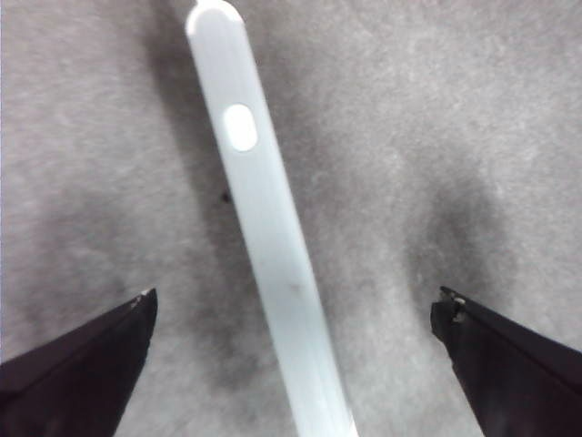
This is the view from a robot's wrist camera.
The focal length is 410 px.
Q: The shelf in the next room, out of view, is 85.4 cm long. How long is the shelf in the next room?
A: 85.4 cm
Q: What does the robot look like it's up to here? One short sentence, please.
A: The gripper seems to be lining up to grasp a long, pale, handle-like object.
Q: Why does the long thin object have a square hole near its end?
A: The hole is oval, not square.
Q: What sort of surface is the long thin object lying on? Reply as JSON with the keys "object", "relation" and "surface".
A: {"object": "long thin object", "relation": "on", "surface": "mottled grey surface"}
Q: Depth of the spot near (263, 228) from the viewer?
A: 151 mm
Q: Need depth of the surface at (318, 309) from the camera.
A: 150 mm
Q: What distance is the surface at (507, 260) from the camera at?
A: 156 mm
